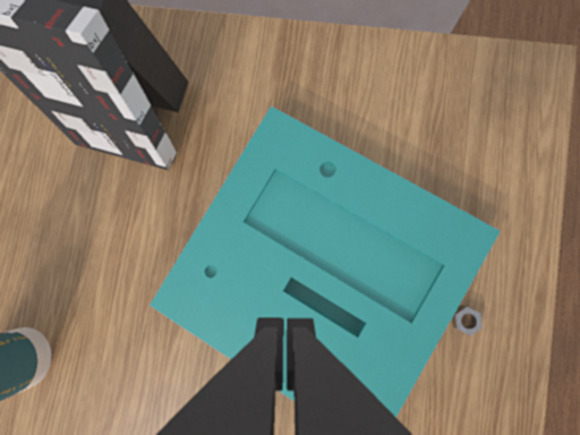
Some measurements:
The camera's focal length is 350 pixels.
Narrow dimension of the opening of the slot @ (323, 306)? 0.013 meters.
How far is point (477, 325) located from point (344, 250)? 0.118 meters.
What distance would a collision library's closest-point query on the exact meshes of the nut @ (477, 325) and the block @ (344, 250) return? 0.007 meters.
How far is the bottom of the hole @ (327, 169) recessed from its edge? 0.005 meters.
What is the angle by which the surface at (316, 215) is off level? 0°.
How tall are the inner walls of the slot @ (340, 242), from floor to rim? 0.005 meters.
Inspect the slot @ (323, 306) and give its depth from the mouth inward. 0.018 meters.
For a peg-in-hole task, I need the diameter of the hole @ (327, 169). 0.013 meters.
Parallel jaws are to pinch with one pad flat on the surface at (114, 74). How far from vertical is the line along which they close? 90°.
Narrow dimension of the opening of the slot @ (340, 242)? 0.051 meters.
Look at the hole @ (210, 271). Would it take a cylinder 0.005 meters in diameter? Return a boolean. True
